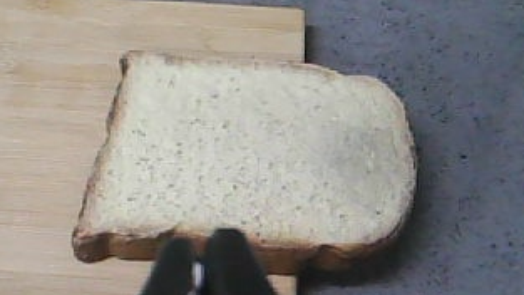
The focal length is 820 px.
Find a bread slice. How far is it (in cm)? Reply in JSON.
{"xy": [288, 153], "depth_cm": 35.7}
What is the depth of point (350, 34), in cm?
45.8
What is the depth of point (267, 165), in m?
0.35
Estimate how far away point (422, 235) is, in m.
0.36
